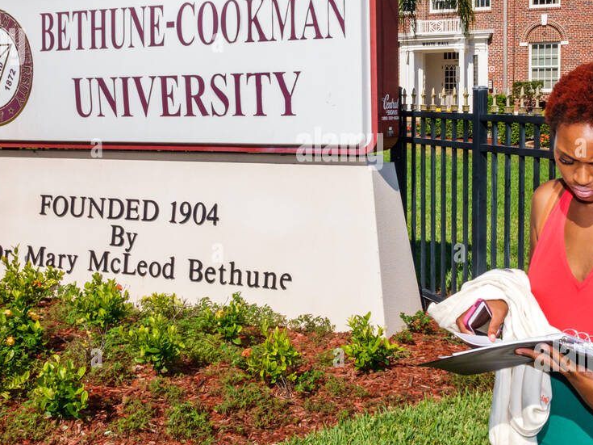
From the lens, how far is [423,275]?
639 cm

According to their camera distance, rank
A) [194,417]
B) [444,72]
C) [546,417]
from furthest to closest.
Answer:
1. [444,72]
2. [194,417]
3. [546,417]

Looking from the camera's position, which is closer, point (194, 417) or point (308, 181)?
point (194, 417)

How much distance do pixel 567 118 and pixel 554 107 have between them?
80 millimetres

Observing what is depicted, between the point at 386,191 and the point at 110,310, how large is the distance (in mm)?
2217

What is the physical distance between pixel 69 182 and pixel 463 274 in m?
3.55

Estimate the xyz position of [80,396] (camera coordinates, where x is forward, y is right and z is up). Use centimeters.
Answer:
(418, -118, -95)

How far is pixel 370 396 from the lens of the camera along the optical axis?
4569mm

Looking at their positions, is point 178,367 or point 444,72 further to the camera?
point 444,72

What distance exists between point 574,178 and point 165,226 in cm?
467

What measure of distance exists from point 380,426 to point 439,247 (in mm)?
4438

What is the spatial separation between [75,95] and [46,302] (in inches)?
70.6

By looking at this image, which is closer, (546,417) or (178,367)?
(546,417)

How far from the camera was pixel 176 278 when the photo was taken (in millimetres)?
6215

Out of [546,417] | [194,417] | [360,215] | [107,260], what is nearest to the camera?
[546,417]

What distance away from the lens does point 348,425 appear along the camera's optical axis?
415 centimetres

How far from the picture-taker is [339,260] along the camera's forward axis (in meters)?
5.52

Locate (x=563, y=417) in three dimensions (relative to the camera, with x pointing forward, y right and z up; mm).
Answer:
(2053, 744, -540)

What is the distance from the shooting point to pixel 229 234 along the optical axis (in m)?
5.97

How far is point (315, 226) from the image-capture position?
560cm

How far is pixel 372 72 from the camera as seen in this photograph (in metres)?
5.24

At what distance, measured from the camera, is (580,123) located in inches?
77.4

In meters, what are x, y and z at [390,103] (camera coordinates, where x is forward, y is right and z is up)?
(5.52, 0.71, 0.89)
